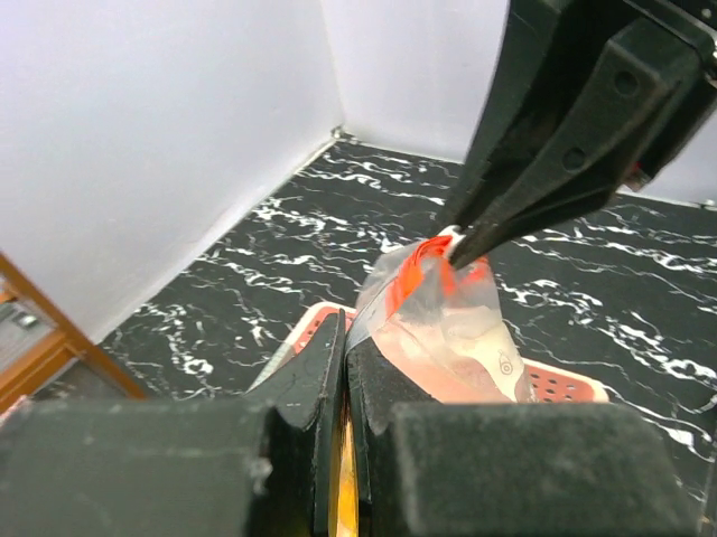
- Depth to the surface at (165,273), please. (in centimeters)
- Approx. 71.0 cm.
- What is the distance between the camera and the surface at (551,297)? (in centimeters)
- Approx. 53.6 cm.
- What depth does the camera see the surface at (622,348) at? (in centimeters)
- Approx. 47.0 cm.
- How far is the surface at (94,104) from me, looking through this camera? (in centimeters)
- Approx. 57.6 cm.
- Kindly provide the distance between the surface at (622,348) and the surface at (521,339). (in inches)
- Approx. 4.1 in.
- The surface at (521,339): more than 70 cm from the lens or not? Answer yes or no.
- No.
